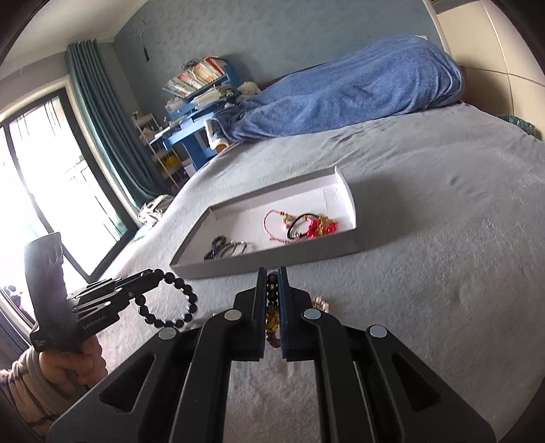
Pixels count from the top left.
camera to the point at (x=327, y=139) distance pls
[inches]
25.7 in
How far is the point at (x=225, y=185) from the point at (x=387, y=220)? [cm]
52.2 cm
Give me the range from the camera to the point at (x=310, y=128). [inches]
35.2 in
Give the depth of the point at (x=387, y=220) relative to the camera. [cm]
25.6 cm
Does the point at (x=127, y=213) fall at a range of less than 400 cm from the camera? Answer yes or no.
yes
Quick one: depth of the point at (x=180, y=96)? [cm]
154.2 cm
